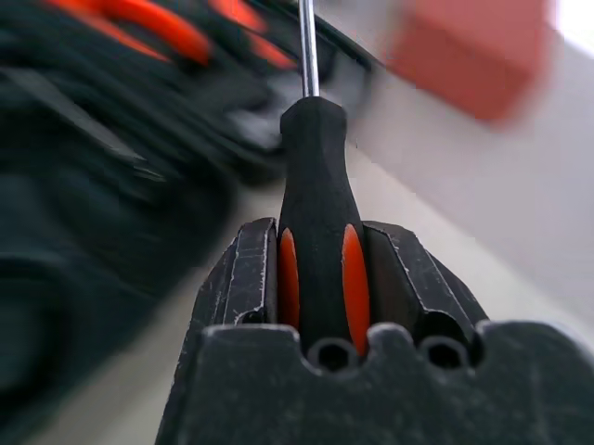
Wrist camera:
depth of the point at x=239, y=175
about 16.6 cm

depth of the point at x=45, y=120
about 15.9 cm

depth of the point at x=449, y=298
about 6.5 cm

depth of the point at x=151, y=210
about 15.2 cm

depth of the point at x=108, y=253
about 13.4 cm

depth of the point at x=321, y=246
about 8.4 cm

